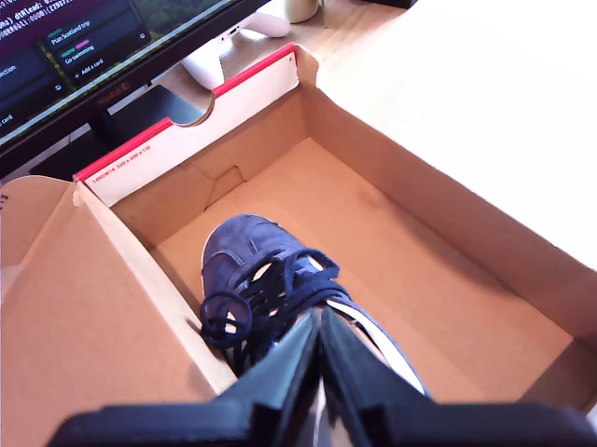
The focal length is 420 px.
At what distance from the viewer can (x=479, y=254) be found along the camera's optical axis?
1.106 feet

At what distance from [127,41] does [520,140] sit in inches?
14.61

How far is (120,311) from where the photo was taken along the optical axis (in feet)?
0.825

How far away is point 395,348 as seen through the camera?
24.0 cm

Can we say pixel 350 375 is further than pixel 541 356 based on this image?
No

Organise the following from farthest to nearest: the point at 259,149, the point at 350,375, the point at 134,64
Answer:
1. the point at 259,149
2. the point at 134,64
3. the point at 350,375

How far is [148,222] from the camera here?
374 millimetres

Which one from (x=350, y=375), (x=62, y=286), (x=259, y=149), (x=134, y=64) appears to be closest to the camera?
(x=350, y=375)

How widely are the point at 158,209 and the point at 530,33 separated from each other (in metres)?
0.481

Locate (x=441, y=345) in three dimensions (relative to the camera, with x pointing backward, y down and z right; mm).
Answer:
(-318, 86, 100)

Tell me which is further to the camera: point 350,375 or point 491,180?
point 491,180

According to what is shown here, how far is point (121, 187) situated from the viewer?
0.331 metres

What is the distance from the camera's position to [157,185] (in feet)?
1.164

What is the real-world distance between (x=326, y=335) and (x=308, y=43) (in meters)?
0.529

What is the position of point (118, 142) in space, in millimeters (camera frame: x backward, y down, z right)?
(-477, -101, -215)

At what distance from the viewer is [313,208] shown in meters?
0.403

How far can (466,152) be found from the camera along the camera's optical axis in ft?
1.386

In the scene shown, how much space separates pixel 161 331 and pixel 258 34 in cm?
48.5

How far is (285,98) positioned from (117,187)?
16.7cm

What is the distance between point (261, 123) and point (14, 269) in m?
0.231

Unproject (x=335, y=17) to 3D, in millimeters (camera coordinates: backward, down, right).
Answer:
(-587, -299, 36)

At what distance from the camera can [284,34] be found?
1.887 ft

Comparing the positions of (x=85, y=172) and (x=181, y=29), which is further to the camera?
(x=181, y=29)
